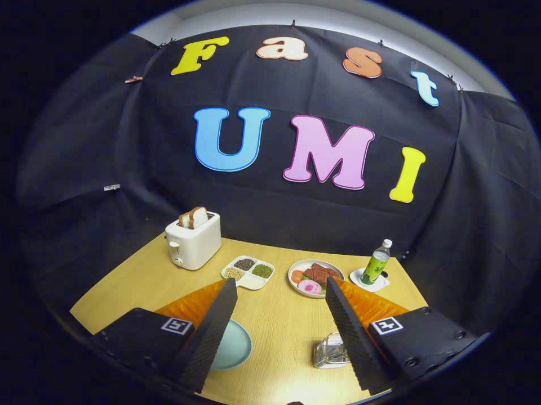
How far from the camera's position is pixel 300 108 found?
636mm

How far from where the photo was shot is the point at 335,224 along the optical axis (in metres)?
0.781

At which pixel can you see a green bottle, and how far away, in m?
(376,263), 0.492 m

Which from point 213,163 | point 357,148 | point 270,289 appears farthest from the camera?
point 213,163

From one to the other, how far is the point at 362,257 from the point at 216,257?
2.141 feet

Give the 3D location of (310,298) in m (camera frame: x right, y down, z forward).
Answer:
(0.121, 0.347, 0.494)

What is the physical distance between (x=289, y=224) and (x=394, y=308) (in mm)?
728

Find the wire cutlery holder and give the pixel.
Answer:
(330, 351)

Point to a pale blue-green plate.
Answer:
(233, 346)

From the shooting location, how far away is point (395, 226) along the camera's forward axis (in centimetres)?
75.7

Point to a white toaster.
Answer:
[193, 242]

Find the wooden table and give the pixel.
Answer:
[280, 337]

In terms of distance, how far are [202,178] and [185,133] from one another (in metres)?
0.251

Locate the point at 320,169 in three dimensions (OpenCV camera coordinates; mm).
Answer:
(200, -156, 709)

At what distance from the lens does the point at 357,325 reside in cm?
6.8

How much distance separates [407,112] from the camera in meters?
0.568

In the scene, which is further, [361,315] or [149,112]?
[149,112]

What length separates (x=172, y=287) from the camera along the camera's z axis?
1.625 ft

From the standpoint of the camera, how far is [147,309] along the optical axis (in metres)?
0.359

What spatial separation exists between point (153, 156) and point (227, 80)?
53.7cm

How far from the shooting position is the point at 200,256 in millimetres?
616

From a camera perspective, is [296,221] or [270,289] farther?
[296,221]
